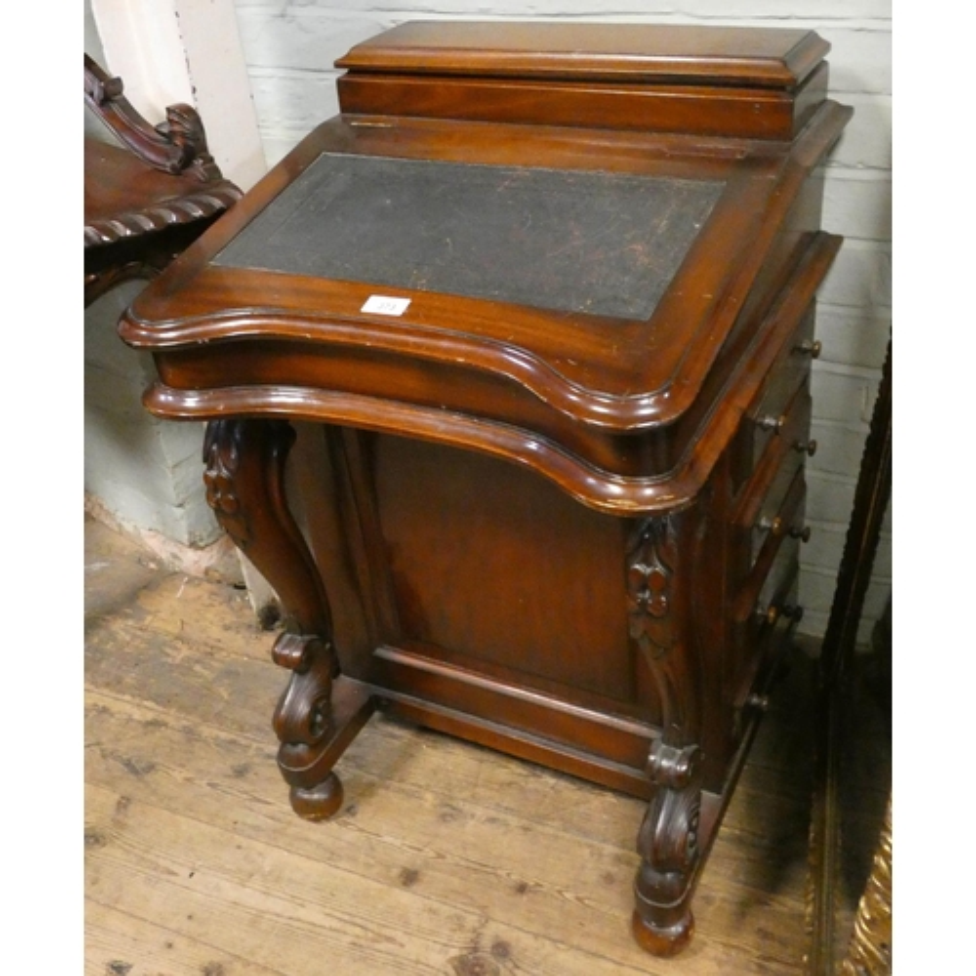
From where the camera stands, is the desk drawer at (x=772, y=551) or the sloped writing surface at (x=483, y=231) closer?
The sloped writing surface

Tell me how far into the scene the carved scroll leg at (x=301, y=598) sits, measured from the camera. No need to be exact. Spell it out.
One hundred eighty-four centimetres

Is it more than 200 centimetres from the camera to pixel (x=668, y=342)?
No

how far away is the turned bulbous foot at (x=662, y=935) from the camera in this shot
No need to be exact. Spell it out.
One hundred seventy-six centimetres

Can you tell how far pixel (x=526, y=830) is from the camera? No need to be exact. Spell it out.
One hundred ninety-three centimetres

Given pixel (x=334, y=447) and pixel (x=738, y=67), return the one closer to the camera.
Pixel (x=738, y=67)

